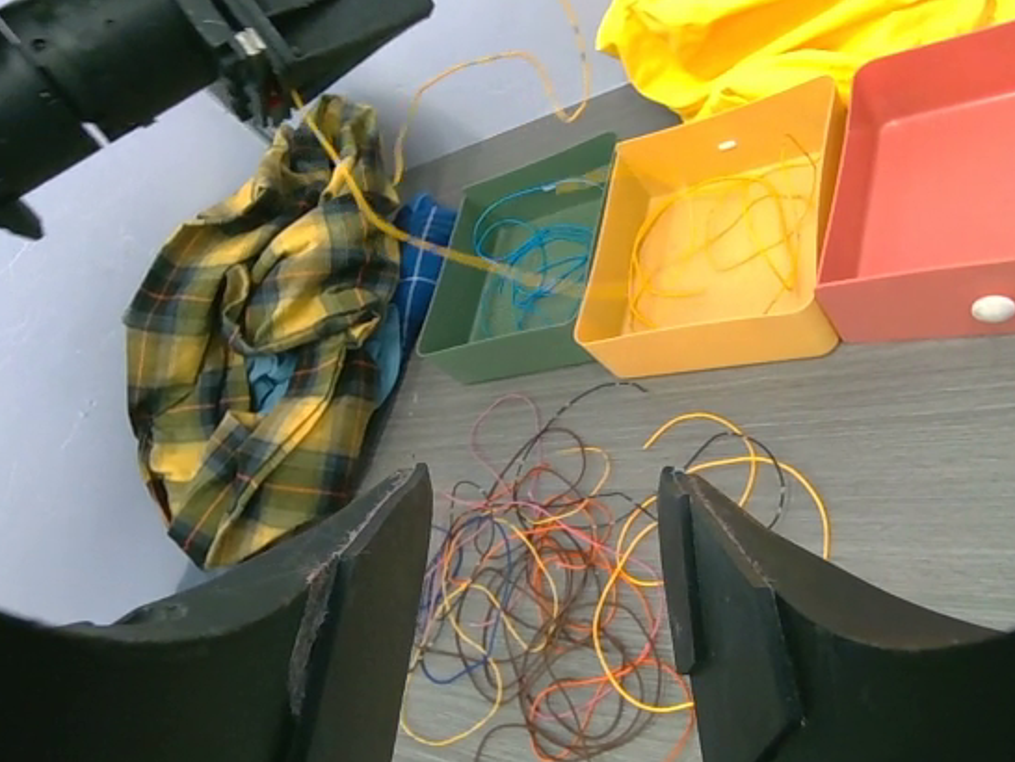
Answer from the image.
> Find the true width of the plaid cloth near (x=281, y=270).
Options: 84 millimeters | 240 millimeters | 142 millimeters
240 millimeters
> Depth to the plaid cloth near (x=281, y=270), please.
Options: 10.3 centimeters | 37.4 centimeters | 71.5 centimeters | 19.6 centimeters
71.5 centimeters
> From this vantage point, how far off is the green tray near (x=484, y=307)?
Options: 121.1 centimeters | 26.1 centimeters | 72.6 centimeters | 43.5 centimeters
72.6 centimeters
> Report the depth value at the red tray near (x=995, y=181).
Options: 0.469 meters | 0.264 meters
0.469 meters
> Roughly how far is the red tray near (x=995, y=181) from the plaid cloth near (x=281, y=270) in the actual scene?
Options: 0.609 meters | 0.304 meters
0.609 meters
